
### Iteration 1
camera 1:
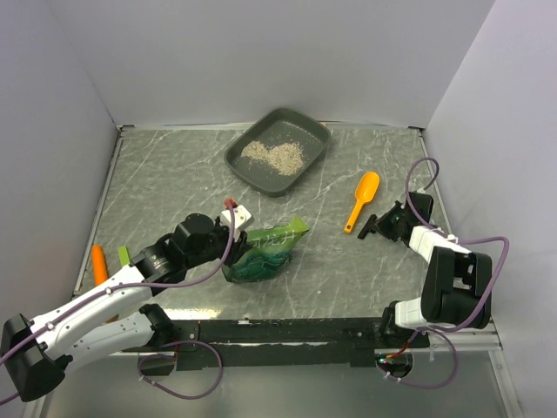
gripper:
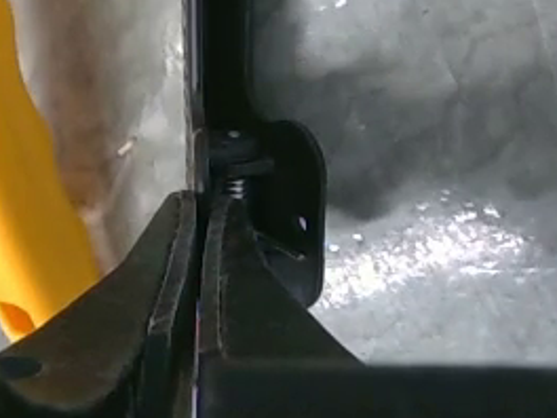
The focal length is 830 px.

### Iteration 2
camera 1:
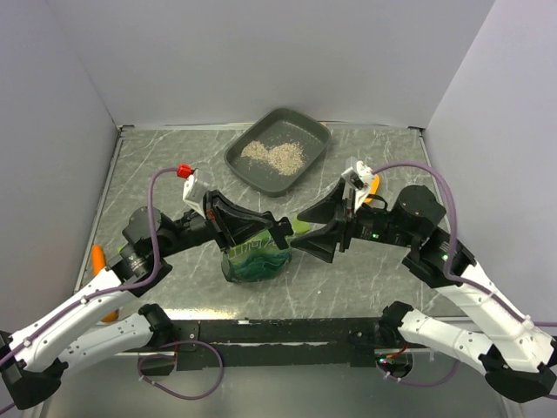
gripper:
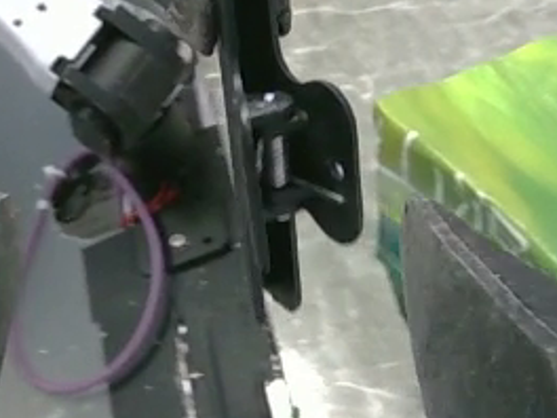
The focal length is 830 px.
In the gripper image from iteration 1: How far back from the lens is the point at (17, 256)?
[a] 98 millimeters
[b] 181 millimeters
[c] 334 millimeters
b
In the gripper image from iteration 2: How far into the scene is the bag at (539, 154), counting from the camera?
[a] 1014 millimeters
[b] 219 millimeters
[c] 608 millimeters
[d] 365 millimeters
d
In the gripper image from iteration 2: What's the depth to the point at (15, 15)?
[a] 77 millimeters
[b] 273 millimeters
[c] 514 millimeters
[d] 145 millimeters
c
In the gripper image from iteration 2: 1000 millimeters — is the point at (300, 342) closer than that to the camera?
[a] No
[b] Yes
b
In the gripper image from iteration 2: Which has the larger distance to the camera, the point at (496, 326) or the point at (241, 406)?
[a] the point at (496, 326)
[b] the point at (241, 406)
b
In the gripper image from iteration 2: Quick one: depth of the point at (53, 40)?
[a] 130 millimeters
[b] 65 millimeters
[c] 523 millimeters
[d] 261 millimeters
c
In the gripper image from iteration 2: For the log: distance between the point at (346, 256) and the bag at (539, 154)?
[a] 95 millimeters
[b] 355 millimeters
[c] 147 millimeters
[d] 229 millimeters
d
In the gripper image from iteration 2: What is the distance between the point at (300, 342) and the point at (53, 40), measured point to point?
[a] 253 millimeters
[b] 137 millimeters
a
